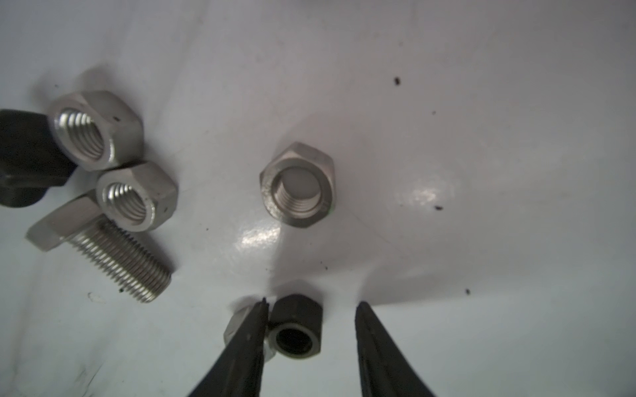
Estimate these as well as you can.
Question: Compared with the spot now at the image centre, does the silver nut near x=107, y=121 slip out of the picture later or earlier when the camera turns right?
Answer: earlier

Question: In the camera's image, would moving the silver nut near x=107, y=121 straight to the right head it toward the black nut near x=296, y=312?
Answer: yes

Question: With a dark bar growing down from the image's top, would the silver nut near x=107, y=121 stay uncovered longer than the black nut near x=296, y=312?
Answer: no

